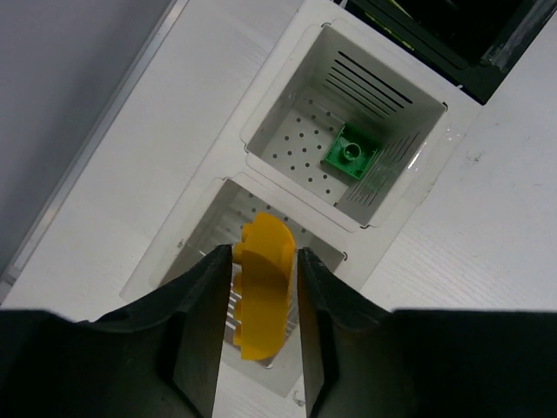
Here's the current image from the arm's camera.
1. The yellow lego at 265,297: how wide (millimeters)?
I'd estimate 25 millimeters.
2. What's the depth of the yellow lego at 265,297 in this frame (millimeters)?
Depth: 136 millimeters.
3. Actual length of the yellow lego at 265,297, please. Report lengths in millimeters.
My estimate is 60 millimeters.
